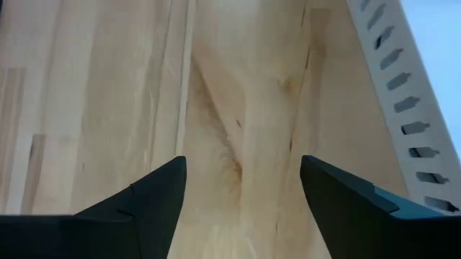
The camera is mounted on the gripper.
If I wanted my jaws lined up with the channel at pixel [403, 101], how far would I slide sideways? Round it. 4 in right
